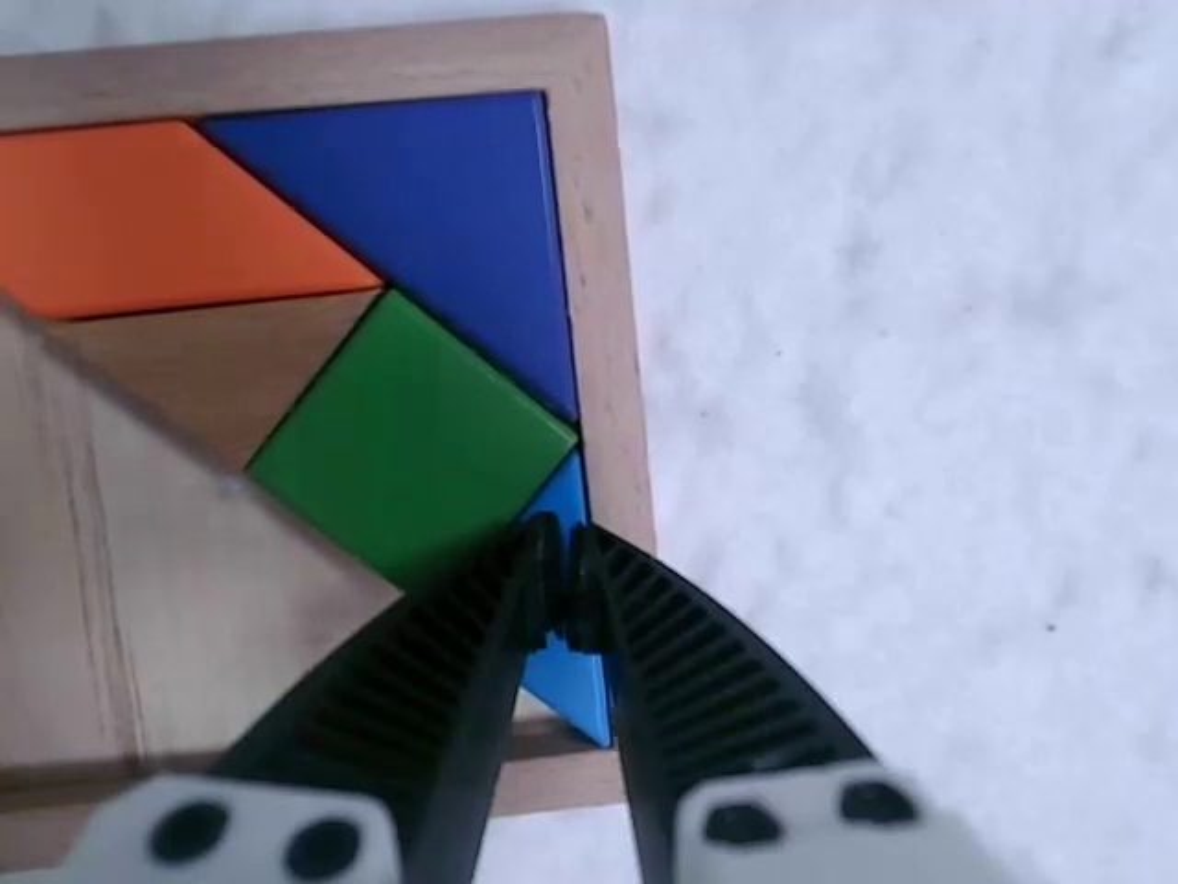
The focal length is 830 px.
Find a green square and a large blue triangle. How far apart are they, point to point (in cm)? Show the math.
Green square: at (416, 444), depth ~ 12.9 cm
Large blue triangle: at (435, 205), depth ~ 12.5 cm
Difference across the image ~ 3.6 cm
Depth difference = 12.9 - 12.5 = 0.4 cm
Total distance = sqrt(difference across the image**2 + depth difference**2) = sqrt(3.6**2 + 0.4**2) = 3.6 cm
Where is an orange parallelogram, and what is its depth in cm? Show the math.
Location: (148, 210)
Opposite edges: (174, 120), (192, 303)
Apparent size = sqrt((192 - 174)**2 + (303 - 120)**2) = 184 px
Physical size ~ 2.6 cm
Distance from the camera = focal length * physical size / apparent size = 830 * 2.6 / 184 = 11.7 cm
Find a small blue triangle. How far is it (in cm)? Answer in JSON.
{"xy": [575, 687], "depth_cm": 13.7}
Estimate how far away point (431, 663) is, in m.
0.097
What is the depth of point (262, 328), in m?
0.126
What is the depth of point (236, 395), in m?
0.127
